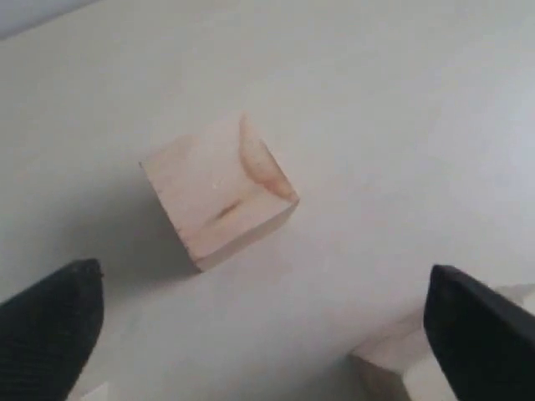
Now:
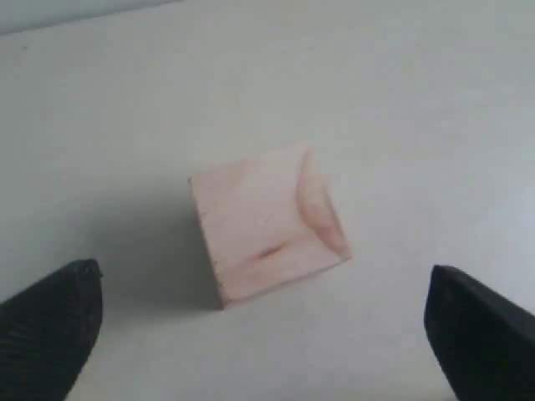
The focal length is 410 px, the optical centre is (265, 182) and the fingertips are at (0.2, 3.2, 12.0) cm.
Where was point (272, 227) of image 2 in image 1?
[224, 189]
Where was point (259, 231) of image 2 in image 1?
[213, 195]
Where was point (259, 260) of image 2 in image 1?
[218, 219]
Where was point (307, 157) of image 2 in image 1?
[244, 121]
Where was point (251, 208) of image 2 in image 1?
[201, 176]
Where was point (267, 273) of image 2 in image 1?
[228, 229]
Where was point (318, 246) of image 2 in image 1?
[268, 197]
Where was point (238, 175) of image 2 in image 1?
[184, 150]
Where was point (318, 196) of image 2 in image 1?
[259, 154]
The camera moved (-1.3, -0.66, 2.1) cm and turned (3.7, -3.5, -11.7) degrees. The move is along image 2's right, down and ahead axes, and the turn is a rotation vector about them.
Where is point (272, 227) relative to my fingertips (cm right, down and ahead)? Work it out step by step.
Match in image 1: (224, 189)
Lens distortion: small
Without the rotation = (224, 189) rotated by (-3.7, 3.5, 11.7) degrees = (246, 209)
Parallax in x = 246 - 272 = -26 px
Pixels from centre = 246 - 265 = -19 px
Depth = (focal length * move right - pixels from centre * move ahead) / parallax = (410 * (-1.3) - (-19) * 2.1) / (-26) = (-533 - (-39.9)) / (-26) = -493.1 / (-26) = 19.0 cm
Right of the camera = (x - centre x) * depth / focal length = (272 - 265) * 19.0 / 410 = 0.3 cm
Down from the camera = (y - centre y) * depth / focal length = (227 - 182) * 19.0 / 410 = 2.1 cm
Offset = (right, down, depth) - fingertips = (0.3, 2.1, 19.0) - (0.2, 3.2, 12.0) = (0.1, -1.1, 7.0) cm
Would closing now pinch that exact spot? no
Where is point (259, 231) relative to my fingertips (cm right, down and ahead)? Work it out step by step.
Match in image 1: (213, 195)
Lens distortion: small
Without the rotation = (213, 195) rotated by (-3.7, 3.5, 11.7) degrees = (234, 213)
Parallax in x = 234 - 259 = -25 px
Pixels from centre = 234 - 265 = -31 px
Depth = (focal length * move right - pixels from centre * move ahead) / parallax = (410 * (-1.3) - (-31) * 2.1) / (-25) = (-533 - (-65.1)) / (-25) = -467.9 / (-25) = 18.7 cm
Right of the camera = (x - centre x) * depth / focal length = (259 - 265) * 18.7 / 410 = -0.3 cm
Down from the camera = (y - centre y) * depth / focal length = (231 - 182) * 18.7 / 410 = 2.2 cm
Offset = (right, down, depth) - fingertips = (-0.3, 2.2, 18.7) - (0.2, 3.2, 12.0) = (-0.5, -1.0, 6.7) cm
Would closing now pinch that exact spot? no
